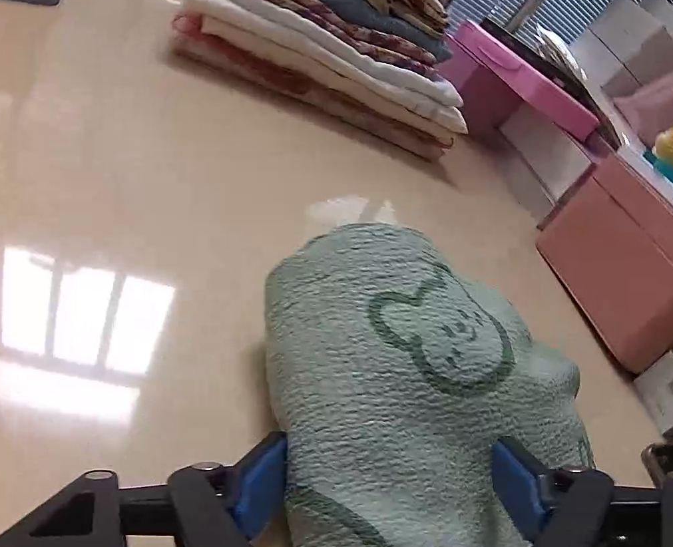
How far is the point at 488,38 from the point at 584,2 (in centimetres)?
25.9

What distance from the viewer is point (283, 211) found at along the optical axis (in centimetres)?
27.9

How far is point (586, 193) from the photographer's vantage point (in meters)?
0.44

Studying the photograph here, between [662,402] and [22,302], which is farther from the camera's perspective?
[662,402]

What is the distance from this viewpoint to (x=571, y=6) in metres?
0.68

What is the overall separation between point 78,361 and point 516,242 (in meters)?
0.41

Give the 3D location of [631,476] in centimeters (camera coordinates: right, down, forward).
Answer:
(19.5, 13.3, 26.9)

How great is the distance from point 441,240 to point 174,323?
23.0cm

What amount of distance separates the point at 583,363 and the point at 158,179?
1.059 ft

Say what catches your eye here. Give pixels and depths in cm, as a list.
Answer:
- glossy beige counter (46, 165): 20.6 cm

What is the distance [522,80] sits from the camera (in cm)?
53.5

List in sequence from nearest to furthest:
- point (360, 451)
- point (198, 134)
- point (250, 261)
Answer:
point (360, 451)
point (250, 261)
point (198, 134)

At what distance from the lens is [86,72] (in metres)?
0.28

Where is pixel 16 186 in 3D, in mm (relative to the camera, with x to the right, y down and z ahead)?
(-143, -42, 187)

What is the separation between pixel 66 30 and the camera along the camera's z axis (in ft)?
1.03

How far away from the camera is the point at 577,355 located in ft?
1.16

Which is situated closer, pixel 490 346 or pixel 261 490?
pixel 261 490

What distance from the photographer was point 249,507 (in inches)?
3.95
